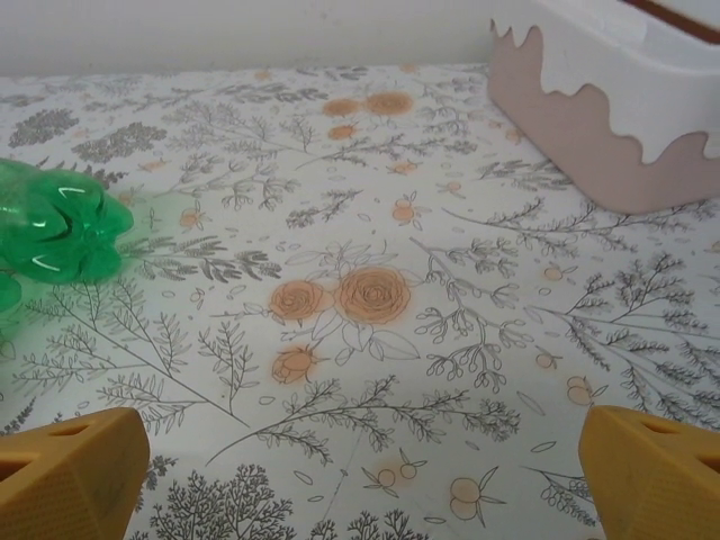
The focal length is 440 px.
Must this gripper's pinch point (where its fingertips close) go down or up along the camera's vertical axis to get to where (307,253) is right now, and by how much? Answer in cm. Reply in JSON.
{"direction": "up", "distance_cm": 4.3}

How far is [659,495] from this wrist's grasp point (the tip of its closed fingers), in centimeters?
5.3

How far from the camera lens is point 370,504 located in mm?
168

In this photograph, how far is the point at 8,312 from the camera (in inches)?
9.68

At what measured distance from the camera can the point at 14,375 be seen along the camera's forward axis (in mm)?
219

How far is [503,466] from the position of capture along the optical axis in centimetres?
17.4

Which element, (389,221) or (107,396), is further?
(389,221)

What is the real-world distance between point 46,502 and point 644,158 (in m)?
0.264

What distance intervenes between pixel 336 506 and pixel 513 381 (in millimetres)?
92

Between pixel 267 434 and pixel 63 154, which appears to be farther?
pixel 63 154

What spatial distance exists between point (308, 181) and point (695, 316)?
0.234 meters

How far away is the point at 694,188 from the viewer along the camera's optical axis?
246mm

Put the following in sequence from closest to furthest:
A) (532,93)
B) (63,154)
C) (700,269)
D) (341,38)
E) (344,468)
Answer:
1. (344,468)
2. (700,269)
3. (532,93)
4. (63,154)
5. (341,38)

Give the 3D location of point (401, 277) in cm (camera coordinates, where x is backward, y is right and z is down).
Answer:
(-24.2, 2.2, 0.5)

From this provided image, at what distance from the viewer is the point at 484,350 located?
0.209 m

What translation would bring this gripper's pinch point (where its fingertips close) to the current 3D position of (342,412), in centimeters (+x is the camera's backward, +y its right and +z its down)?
(-10.0, -0.9, 2.9)

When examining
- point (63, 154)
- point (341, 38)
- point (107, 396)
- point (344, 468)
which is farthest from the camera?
point (341, 38)

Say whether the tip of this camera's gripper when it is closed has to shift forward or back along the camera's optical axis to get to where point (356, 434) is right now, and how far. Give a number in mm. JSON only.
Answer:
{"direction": "forward", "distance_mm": 93}

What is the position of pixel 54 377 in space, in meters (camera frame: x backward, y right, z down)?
(-0.216, -0.151, 0.053)

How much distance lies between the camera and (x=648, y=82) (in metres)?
0.203

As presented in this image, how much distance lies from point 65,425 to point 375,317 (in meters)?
0.157

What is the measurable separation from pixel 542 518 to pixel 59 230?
252 millimetres

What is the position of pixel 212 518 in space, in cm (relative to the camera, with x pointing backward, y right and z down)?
(-16.9, -5.7, 9.6)

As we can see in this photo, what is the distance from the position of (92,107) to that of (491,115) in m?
0.355

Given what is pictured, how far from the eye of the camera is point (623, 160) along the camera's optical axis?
0.233 m

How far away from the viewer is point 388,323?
0.223 m

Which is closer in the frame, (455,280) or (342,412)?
(342,412)
